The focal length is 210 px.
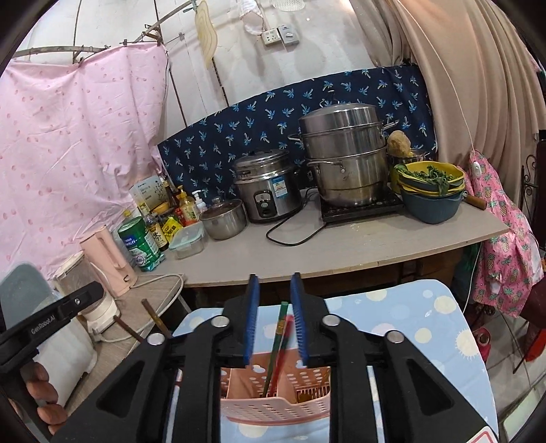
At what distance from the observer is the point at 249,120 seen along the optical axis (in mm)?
905

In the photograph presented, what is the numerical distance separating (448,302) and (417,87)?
2.973 ft

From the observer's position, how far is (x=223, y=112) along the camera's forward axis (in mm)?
899

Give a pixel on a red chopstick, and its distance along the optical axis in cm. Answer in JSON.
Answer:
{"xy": [280, 359], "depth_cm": 22.1}

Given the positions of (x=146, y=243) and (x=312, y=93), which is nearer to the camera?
(x=146, y=243)

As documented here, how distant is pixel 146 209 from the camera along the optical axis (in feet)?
2.783

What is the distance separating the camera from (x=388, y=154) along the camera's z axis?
2.256 feet

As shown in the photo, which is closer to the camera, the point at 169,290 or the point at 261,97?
the point at 169,290

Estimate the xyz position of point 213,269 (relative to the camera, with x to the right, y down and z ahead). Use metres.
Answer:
(-0.197, 0.130, 0.650)

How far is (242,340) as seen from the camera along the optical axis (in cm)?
7.2

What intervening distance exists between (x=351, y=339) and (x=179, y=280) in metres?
0.630

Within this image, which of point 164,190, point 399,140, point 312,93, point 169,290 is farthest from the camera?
point 164,190

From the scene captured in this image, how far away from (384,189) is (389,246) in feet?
0.832

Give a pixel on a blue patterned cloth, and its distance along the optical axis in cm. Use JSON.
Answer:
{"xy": [410, 317], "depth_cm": 32.8}

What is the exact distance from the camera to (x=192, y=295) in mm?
703

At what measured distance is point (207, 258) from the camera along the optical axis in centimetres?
73.2

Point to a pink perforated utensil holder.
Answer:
[276,395]

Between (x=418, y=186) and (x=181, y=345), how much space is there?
630 millimetres

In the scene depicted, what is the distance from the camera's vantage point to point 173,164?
109.5cm

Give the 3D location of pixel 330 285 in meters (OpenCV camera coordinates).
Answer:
(0.159, 0.160, 0.575)
